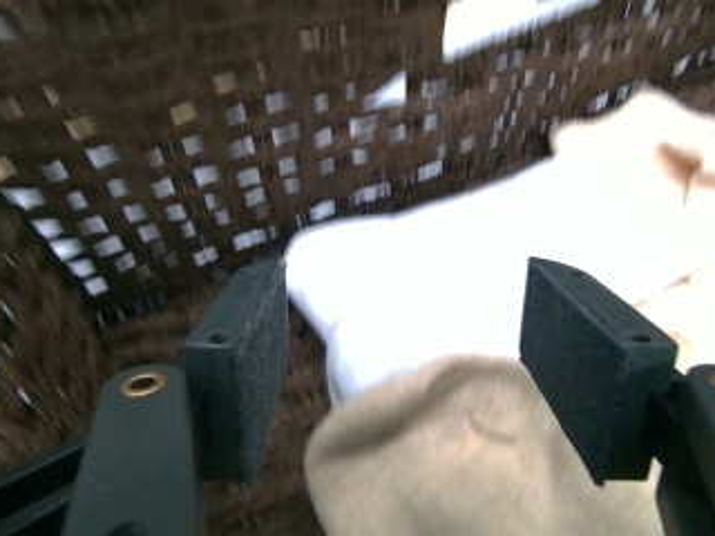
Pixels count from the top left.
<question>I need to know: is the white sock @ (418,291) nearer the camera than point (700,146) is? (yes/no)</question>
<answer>yes</answer>
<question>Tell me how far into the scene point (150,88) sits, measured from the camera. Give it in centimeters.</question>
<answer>Its depth is about 13 cm.</answer>
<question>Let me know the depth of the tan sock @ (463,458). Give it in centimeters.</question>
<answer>12 cm from the camera.</answer>
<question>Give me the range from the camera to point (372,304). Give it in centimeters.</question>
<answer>Roughly 15 cm.</answer>
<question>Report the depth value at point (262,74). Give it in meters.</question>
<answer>Roughly 0.14 m.</answer>
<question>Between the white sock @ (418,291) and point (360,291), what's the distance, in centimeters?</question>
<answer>About 2 cm, straight-line.</answer>
